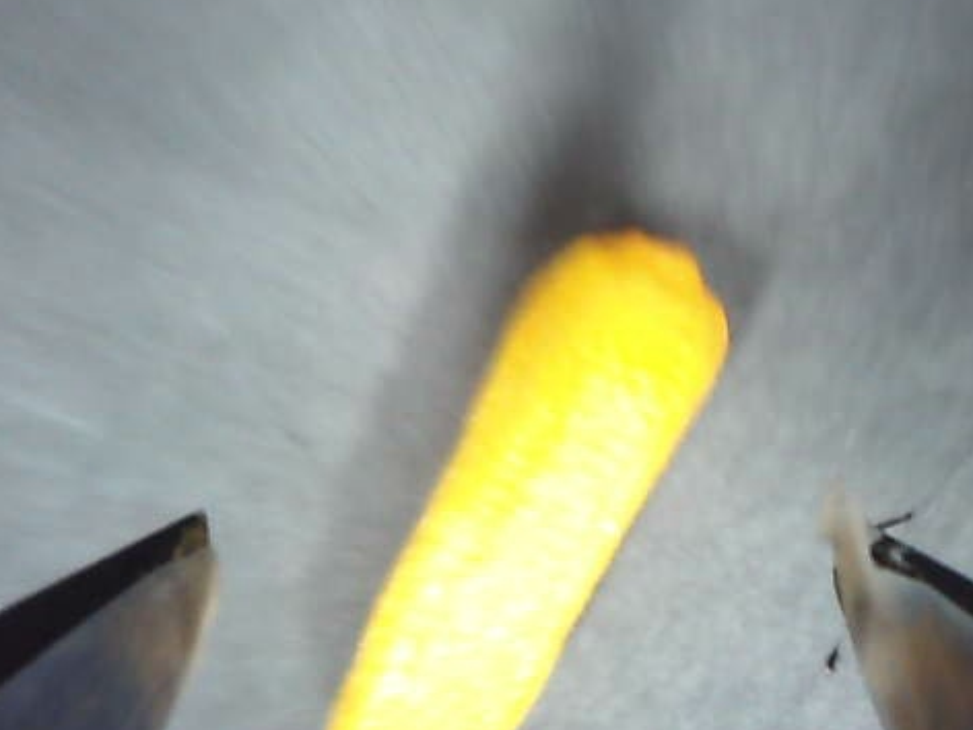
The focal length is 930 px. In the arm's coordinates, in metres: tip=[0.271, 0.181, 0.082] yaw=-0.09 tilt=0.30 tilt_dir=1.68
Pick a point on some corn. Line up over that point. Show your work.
Corn: pixel (534, 524)
Spot straight below the gripper: (542, 480)
Offset right in the image ≈ -0.001 m
Offset up in the image ≈ -0.008 m
Image right, in the arm's axes = (cos(yaw), sin(yaw)) = (cos(-0.09), sin(-0.09)) = (0.996, -0.090)
Image up, in the arm's axes = (-sin(yaw), cos(yaw)) = (0.090, 0.996)
Move = offset right × image right + offset up × image up = -0.001 × (0.996, -0.090) + (-0.008) × (0.090, 0.996) = (-0.002, -0.008) m
Goal = tip + move = (0.271, 0.181) + (-0.002, -0.008) = (0.269, 0.173) m
Length of the move = √((-0.002)² + (-0.008)²) = 0.008 m
Lined up to begin with (within 0.02 m)? 0.008 < 0.02, so yes
